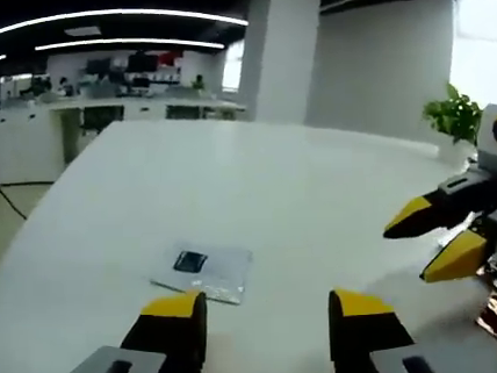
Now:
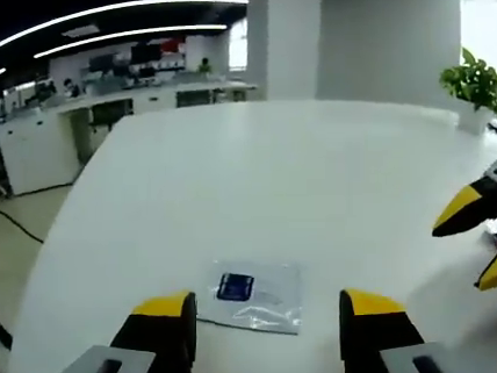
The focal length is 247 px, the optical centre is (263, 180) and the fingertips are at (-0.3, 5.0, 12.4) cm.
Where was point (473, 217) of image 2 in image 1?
[424, 225]
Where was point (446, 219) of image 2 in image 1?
[396, 222]
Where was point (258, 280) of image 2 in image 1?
[210, 258]
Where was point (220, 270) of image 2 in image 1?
[179, 248]
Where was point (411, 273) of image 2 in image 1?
[367, 270]
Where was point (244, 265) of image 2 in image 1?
[201, 247]
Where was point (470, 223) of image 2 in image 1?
[422, 229]
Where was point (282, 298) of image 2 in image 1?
[229, 274]
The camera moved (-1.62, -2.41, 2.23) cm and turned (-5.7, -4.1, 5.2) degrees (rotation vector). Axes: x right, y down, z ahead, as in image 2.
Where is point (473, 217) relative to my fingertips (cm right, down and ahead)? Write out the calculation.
Match in image 1: (424, 225)
Lens distortion: too large to triangulate
Depth ≈ 13.0 cm
Right of the camera ≈ 15.3 cm
Down from the camera ≈ 2.7 cm
Offset = (right, down, depth) − fingertips = (15.3, 2.7, 13.0) − (-0.3, 5.0, 12.4) = (15.6, -2.3, 0.6) cm
Would the fingertips close on that exact spot? no
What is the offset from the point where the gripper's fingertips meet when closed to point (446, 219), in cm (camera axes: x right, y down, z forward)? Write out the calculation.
Match in image 1: (396, 222)
Lens distortion: too large to triangulate
Depth ≈ 13.5 cm
Right of the camera ≈ 12.7 cm
Down from the camera ≈ 2.7 cm
Offset = (right, down, depth) − fingertips = (12.7, 2.7, 13.5) − (-0.3, 5.0, 12.4) = (13.0, -2.3, 1.1) cm
Would the fingertips close on that exact spot? no
